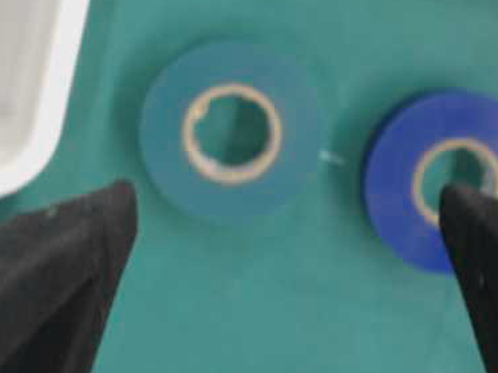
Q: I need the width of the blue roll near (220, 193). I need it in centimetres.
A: 7.1
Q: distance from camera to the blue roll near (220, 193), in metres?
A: 0.336
